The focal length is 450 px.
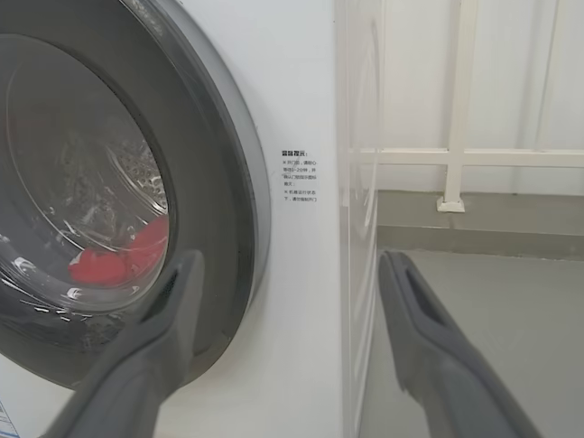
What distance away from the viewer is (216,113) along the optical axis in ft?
1.048

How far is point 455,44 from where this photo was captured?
1154 mm

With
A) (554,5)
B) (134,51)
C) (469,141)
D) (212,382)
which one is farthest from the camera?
(469,141)

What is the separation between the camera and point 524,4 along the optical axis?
1.097 metres

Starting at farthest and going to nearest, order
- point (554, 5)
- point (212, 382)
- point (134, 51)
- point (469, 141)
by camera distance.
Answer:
point (469, 141)
point (554, 5)
point (212, 382)
point (134, 51)

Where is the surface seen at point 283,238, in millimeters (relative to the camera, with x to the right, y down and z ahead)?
(-8, 18, 400)

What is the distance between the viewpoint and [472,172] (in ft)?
4.329

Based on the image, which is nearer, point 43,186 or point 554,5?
point 43,186

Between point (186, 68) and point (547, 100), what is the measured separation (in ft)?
3.675

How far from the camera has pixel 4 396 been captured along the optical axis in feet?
2.046

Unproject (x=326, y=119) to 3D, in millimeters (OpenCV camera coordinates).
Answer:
(26, -78, 348)

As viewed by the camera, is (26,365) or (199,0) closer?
(199,0)

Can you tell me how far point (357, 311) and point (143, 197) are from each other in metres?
0.289

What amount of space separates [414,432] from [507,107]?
0.891 metres

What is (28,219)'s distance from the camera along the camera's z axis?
1.822ft

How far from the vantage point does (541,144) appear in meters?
1.182

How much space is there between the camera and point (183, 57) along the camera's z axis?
12.32 inches

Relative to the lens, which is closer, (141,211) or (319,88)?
(319,88)

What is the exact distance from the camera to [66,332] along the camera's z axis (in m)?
0.495

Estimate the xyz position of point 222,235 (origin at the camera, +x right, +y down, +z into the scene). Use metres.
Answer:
(-0.058, 0.013, 0.362)

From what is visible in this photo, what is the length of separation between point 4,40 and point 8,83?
6.4 centimetres

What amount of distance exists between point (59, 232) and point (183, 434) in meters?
0.304

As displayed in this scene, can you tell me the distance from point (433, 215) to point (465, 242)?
11.6 cm
